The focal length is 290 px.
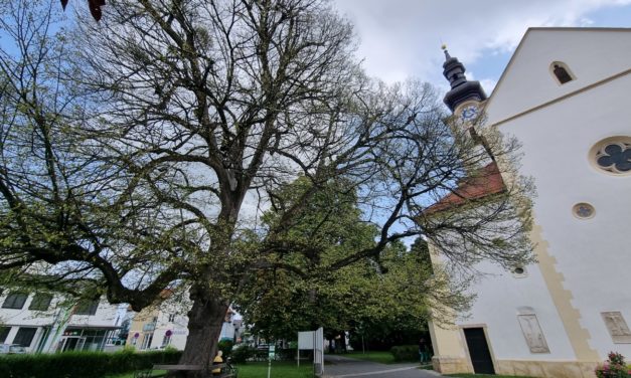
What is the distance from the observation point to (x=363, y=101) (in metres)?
7.58

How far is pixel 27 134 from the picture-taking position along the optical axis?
14.2 feet

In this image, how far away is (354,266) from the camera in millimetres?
9648

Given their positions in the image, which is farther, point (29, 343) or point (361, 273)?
point (29, 343)

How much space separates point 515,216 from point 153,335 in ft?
142

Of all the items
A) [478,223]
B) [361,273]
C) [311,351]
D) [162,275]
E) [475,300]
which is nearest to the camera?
[162,275]

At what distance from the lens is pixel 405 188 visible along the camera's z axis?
6602 millimetres

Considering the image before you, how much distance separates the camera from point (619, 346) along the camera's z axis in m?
10.3

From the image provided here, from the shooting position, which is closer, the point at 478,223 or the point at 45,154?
the point at 45,154

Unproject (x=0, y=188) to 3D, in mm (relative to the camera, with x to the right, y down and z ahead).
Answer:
(-4406, -7, 4012)

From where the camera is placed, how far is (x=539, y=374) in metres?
11.5

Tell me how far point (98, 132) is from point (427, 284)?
33.0ft

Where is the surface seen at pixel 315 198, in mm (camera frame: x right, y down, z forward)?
(0, 313, 9383)

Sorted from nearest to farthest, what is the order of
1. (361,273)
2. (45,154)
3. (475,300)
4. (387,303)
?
(45,154), (387,303), (361,273), (475,300)

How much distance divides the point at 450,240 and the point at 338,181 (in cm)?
340

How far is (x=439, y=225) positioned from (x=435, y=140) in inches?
82.8

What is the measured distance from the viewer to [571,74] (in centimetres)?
1458

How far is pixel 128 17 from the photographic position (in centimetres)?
552

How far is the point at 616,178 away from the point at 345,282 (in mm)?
12594

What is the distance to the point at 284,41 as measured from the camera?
24.0 ft

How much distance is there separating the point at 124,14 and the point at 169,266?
4.97 metres

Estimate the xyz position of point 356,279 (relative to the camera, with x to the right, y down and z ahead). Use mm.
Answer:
(1384, 3054, 9617)

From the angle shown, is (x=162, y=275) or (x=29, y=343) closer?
(x=162, y=275)
